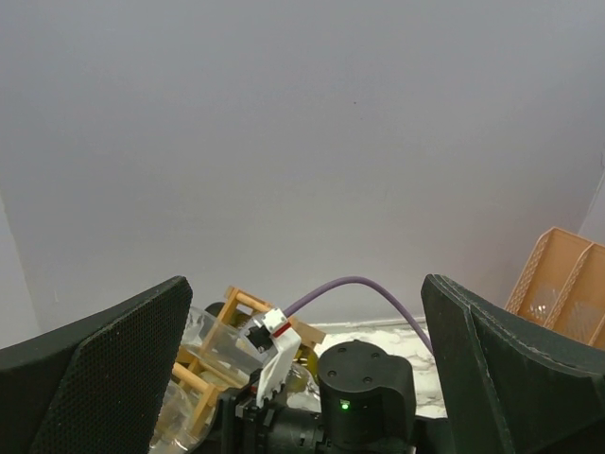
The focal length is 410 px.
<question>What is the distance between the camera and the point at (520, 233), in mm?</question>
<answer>930 millimetres</answer>
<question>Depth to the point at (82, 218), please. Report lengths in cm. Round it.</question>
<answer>72 centimetres</answer>
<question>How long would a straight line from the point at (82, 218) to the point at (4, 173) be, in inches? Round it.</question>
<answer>5 inches</answer>
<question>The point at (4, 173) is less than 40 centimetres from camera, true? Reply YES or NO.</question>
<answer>NO</answer>
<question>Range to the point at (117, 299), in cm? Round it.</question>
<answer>81 centimetres</answer>
